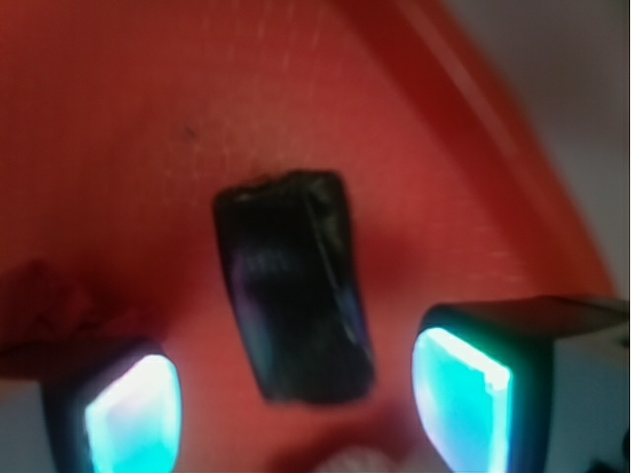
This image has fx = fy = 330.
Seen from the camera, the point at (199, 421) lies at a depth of 10.0 centimeters.
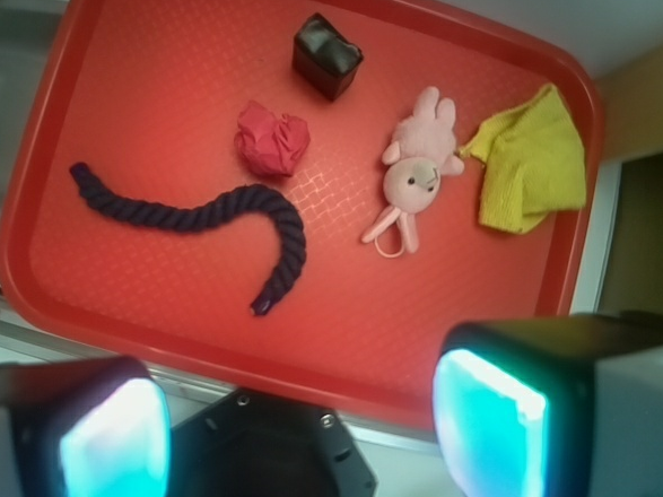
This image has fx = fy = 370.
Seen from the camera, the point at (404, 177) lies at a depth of 24.0 centimeters.
